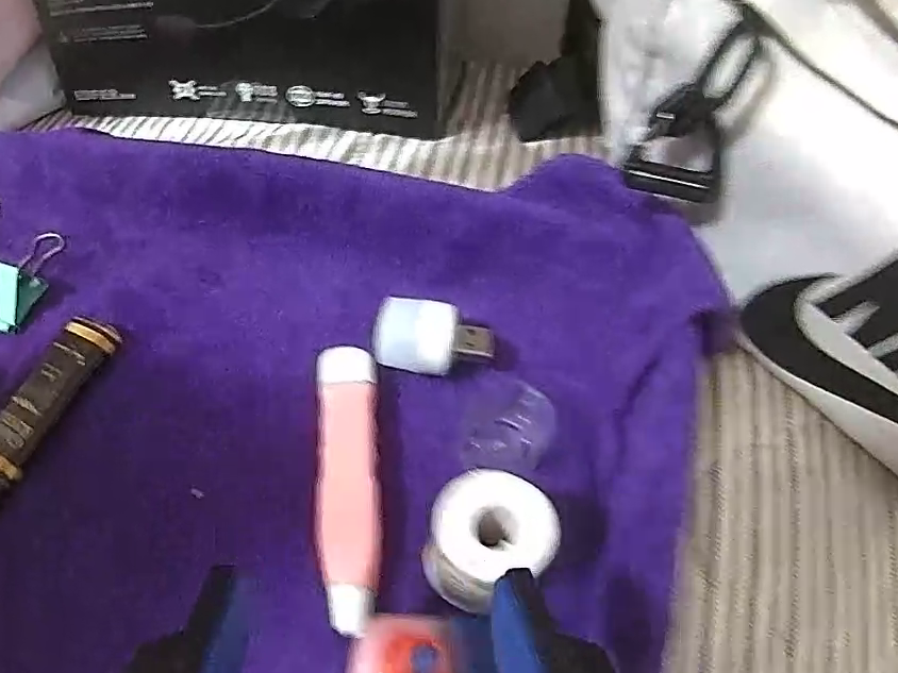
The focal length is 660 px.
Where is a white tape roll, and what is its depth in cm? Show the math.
Position in the image: (491, 521)
Endpoints: (427, 575), (544, 494)
Span in pixels = √((544 - 427)² + (575 - 494)²) = 142 px
Real span ≈ 3.6 cm
Depth = focal length · real span / span in pixels = 660 · 3.6 / 142 = 16.7 cm
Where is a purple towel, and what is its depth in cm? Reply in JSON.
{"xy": [230, 262], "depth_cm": 24.0}
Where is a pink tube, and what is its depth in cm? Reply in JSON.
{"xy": [348, 492], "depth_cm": 17.9}
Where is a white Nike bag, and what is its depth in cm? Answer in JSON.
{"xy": [875, 171], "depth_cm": 13.0}
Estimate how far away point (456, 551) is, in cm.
15.1
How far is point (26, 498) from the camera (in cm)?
19.4
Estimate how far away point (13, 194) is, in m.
0.255
